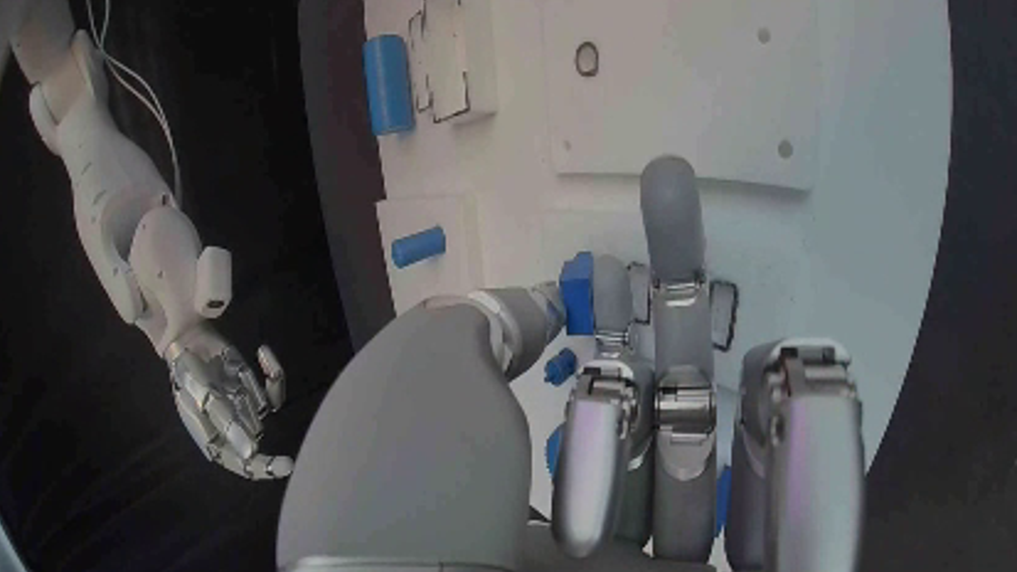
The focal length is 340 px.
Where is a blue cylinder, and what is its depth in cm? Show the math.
Pixel: (385, 60)
Edge pixels: (382, 35), (394, 131)
Apparent span = √((394 - 382)² + (131 - 35)²) = 97 px
Physical span ≈ 5.6 cm
Depth = focal length × physical span / apparent span = 340 × 5.6 / 97 = 19.6 cm
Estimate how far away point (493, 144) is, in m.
0.178
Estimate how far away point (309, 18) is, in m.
0.307
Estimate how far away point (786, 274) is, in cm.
10.3
